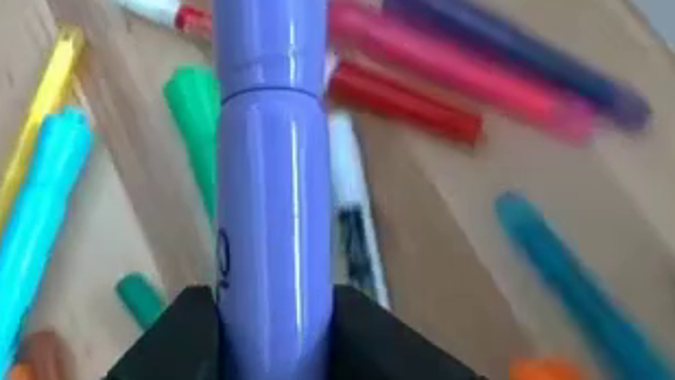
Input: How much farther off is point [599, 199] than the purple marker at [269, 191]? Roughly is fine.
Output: Roughly 5 inches.
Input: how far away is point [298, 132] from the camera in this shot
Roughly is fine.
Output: Approximately 4 inches.
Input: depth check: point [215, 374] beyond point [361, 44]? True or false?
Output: False.
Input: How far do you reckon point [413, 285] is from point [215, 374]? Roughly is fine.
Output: The distance is about 5 inches.
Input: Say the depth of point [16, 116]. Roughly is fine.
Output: About 10 inches from the camera.
